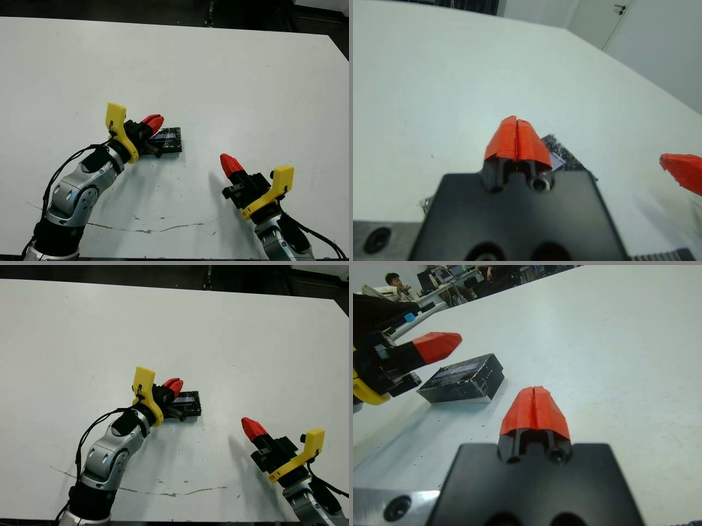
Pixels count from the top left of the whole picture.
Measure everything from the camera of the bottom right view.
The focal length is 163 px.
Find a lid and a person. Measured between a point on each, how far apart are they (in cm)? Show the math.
Lid: pixel (465, 379), depth ~ 18.6 cm
Person: pixel (394, 281), depth ~ 174.2 cm
Offset across the image ~ 200.4 cm
Depth offset = 174.2 - 18.6 = 155.6 cm
Distance = sqrt(offset across the image**2 + depth offset**2) = sqrt(200.4**2 + 155.6**2) = 253.7 cm
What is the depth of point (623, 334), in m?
0.21
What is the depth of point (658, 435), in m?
0.12
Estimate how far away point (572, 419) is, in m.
0.15
